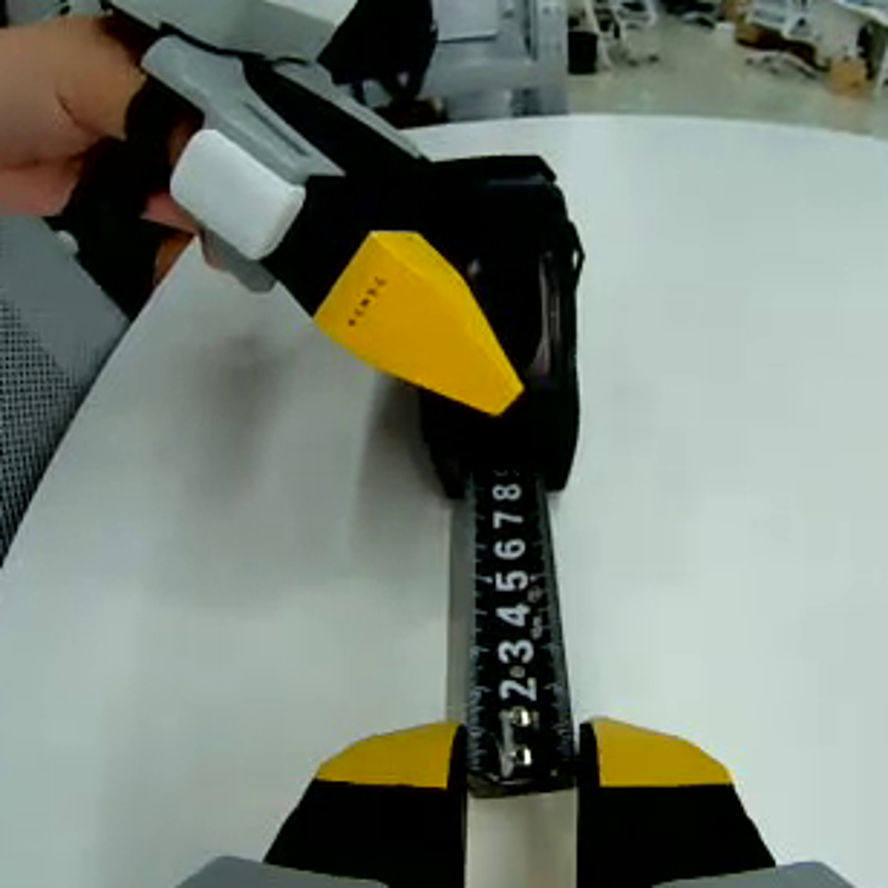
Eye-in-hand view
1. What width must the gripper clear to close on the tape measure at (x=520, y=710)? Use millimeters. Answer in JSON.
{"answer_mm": 21}
